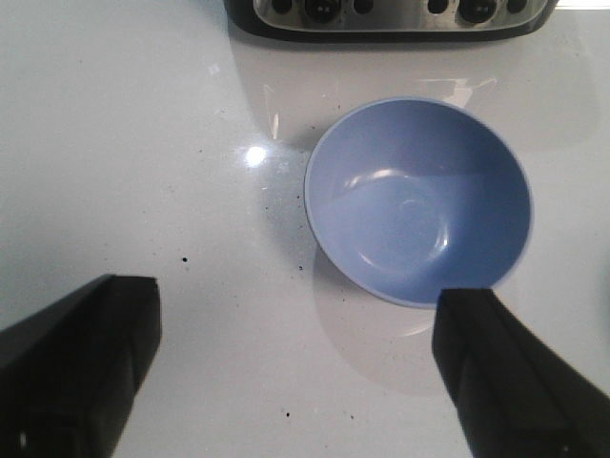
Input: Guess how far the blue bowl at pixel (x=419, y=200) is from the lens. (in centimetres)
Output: about 32.8 cm
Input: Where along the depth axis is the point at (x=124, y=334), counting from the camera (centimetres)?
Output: about 8.9 cm
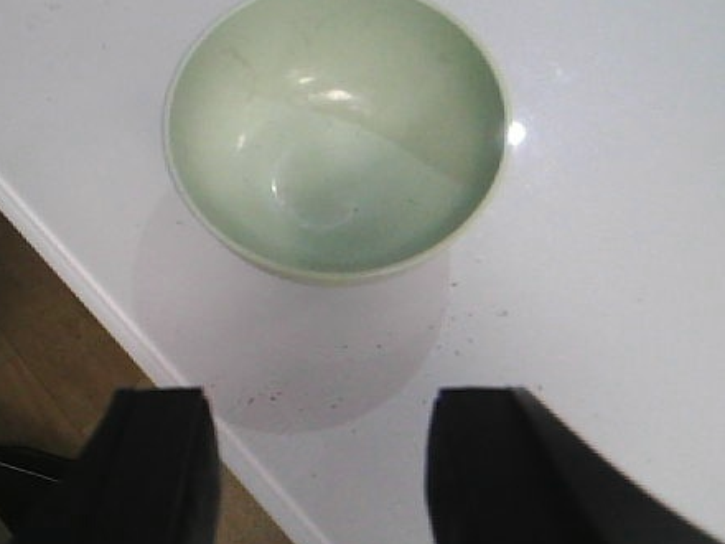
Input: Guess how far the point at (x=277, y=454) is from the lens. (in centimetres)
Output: about 30.9 cm
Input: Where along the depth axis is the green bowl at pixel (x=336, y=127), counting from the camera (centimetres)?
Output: about 34.6 cm
